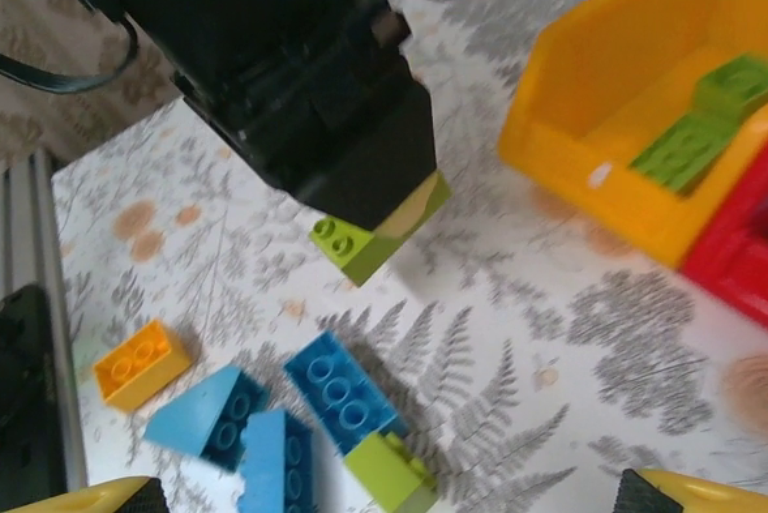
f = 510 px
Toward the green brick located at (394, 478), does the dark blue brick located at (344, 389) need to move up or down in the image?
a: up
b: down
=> b
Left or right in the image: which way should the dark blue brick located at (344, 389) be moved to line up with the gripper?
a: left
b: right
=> b
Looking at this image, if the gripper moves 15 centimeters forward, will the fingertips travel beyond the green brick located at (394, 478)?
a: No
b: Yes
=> b
